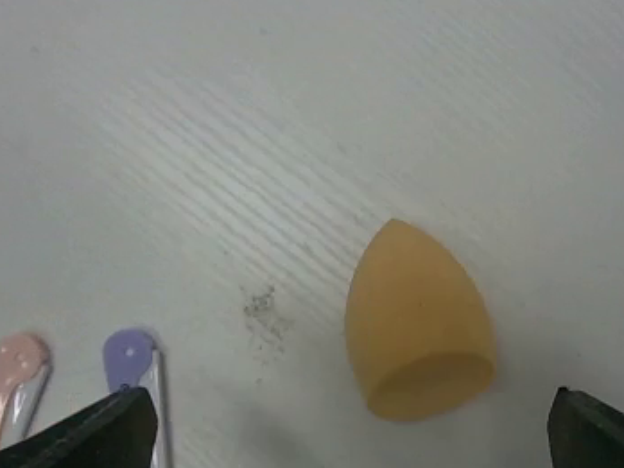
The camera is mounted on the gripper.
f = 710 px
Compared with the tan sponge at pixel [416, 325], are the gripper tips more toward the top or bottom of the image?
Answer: bottom
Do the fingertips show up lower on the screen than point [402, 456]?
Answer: no
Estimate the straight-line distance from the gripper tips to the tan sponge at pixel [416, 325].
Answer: 38 millimetres
